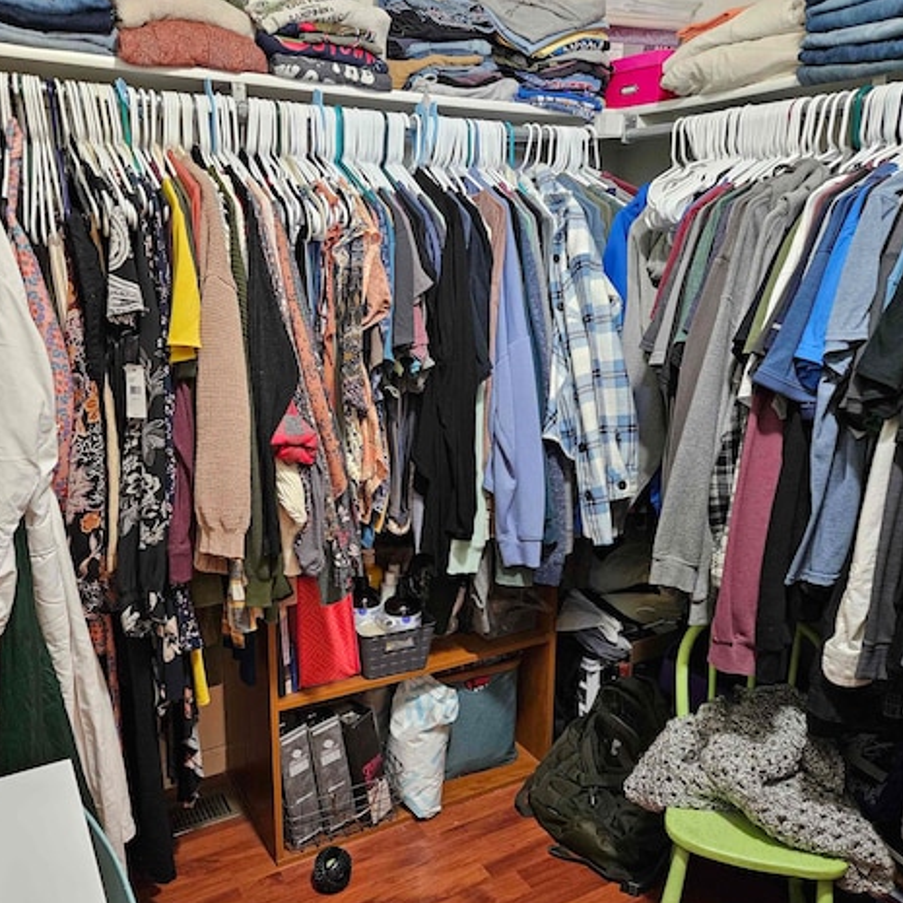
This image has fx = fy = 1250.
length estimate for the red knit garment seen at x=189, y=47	30cm
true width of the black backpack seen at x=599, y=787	33cm
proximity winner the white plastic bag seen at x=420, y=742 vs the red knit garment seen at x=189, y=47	the red knit garment
